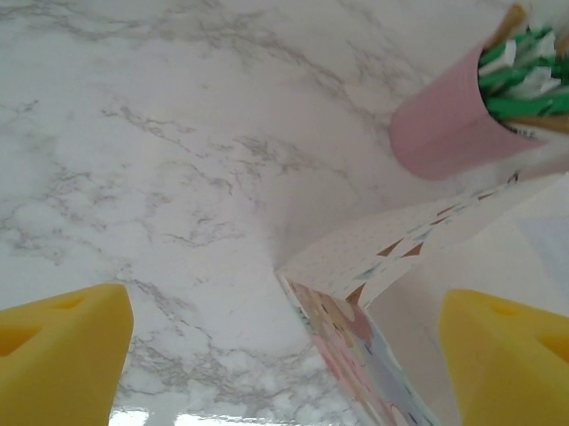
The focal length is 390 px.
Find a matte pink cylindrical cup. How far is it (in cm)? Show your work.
Pixel: (445, 134)
Endpoints: (428, 86), (478, 165)
Size in pixels = √((478 − 428)² + (165 − 86)²) = 93 px
Physical size ≈ 9.2 cm
Depth = focal length × physical size / size in pixels = 390 × 9.2 / 93 = 38.6 cm
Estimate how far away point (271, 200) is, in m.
0.418
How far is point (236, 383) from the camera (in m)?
0.381
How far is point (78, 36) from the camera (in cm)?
41.2
